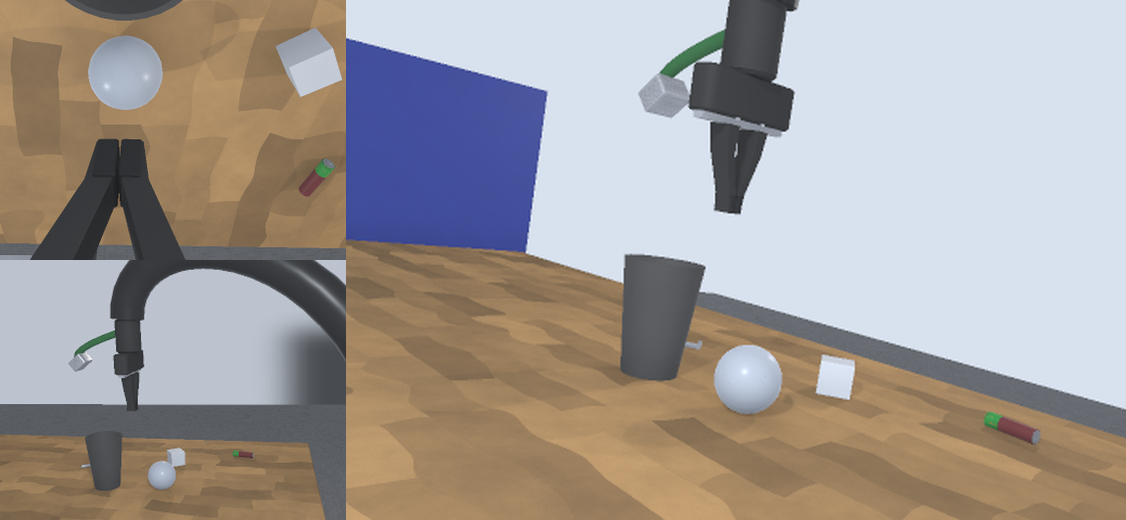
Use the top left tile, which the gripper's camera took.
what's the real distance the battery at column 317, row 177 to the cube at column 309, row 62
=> The distance is about 0.174 meters.
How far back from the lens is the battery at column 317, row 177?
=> The depth is 0.399 meters.
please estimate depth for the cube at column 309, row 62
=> It's about 0.267 meters away.
